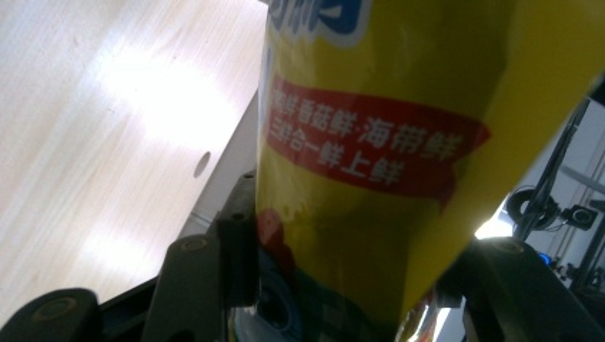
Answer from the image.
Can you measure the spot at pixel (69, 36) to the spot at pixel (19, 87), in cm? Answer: Taking depth into account, the spot at pixel (69, 36) and the spot at pixel (19, 87) are 3.8 cm apart.
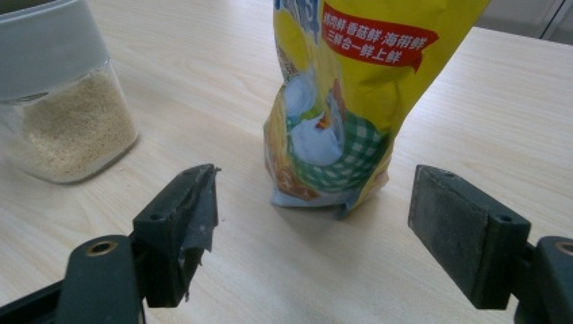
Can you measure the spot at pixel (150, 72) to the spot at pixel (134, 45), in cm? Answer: Taking depth into account, the spot at pixel (150, 72) and the spot at pixel (134, 45) are 8.3 cm apart.
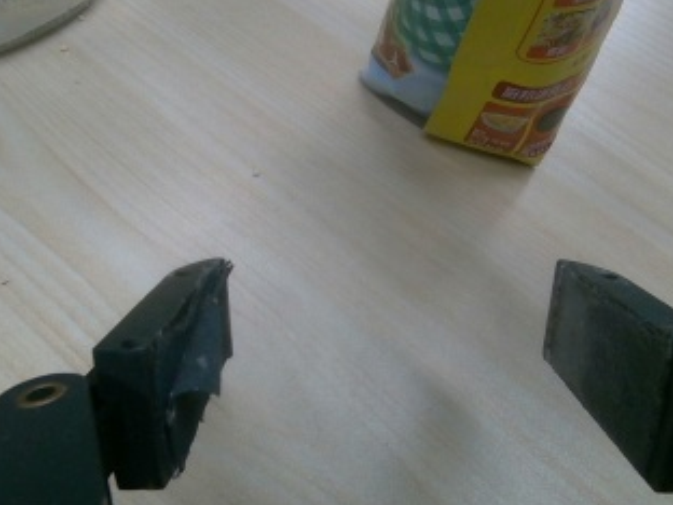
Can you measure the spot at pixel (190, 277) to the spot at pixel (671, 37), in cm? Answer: Taking depth into account, the spot at pixel (190, 277) and the spot at pixel (671, 37) are 28.3 cm apart.
